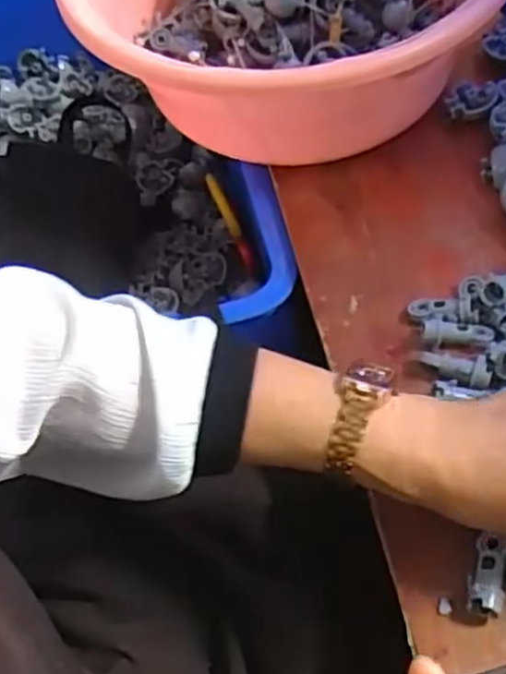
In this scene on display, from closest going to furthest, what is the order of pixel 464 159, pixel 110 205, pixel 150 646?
pixel 150 646, pixel 464 159, pixel 110 205

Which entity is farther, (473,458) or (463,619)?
(463,619)

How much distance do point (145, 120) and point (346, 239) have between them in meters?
0.411

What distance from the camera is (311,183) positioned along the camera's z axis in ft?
1.749

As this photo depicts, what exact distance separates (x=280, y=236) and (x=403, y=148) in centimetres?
11.8

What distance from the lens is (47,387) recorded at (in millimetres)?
345

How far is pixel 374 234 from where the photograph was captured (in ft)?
1.652

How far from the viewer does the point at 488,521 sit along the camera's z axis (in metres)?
0.328

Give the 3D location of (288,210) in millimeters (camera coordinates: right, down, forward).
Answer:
(28, -93, 529)

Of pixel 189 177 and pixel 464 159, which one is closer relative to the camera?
pixel 464 159

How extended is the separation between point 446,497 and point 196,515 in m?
0.196

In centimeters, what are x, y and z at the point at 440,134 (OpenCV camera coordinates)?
(14.6, -15.6, 54.4)

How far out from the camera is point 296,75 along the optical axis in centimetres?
42.6

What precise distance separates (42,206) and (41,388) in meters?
0.381

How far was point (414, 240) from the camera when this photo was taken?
49.8 centimetres

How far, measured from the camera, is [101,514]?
0.475 m

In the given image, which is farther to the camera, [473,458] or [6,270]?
[6,270]

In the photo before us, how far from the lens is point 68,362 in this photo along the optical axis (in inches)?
13.57

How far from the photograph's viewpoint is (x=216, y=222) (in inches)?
28.33

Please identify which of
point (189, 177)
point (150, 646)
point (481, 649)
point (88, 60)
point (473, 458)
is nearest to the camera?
point (473, 458)

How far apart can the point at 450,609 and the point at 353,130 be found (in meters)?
0.313

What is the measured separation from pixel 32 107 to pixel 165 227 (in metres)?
0.263

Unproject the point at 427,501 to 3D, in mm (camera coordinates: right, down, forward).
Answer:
(81, 76, 331)
